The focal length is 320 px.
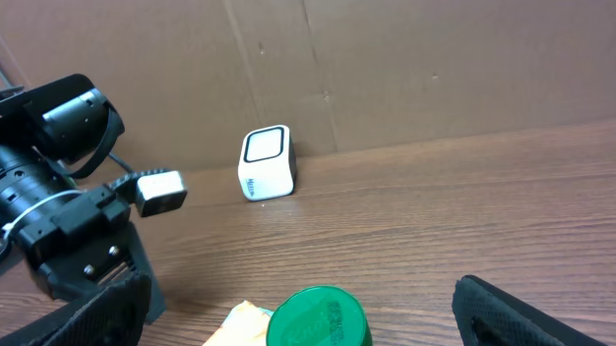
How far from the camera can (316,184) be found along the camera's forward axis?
1.804ft

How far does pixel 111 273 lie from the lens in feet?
0.819

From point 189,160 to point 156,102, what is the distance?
152 millimetres

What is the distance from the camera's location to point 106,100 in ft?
0.951

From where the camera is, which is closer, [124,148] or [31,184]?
[31,184]

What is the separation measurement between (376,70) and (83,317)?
1.832 ft

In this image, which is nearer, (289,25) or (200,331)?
(200,331)

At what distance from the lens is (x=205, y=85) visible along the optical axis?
2.173ft

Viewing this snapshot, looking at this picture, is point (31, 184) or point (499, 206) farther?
point (499, 206)

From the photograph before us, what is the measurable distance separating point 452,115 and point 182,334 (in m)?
0.522

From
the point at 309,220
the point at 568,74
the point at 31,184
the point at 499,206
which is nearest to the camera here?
the point at 31,184

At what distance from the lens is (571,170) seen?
1.338 feet

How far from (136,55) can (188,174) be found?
281 millimetres

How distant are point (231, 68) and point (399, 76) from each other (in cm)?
32.0

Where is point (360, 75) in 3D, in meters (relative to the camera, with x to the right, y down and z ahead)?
(0.094, -0.174, 0.569)

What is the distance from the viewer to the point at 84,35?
0.683m

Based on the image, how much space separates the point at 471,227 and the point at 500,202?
5.9 cm

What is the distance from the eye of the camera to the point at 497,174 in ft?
1.442

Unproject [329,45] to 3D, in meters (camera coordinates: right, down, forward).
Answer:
(0.037, -0.224, 0.559)

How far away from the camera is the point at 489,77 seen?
51.6cm

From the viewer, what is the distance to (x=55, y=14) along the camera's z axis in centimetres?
67.7

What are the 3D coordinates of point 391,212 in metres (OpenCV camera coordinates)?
(0.109, 0.052, 0.422)

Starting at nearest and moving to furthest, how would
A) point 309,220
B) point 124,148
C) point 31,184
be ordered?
point 31,184 < point 309,220 < point 124,148
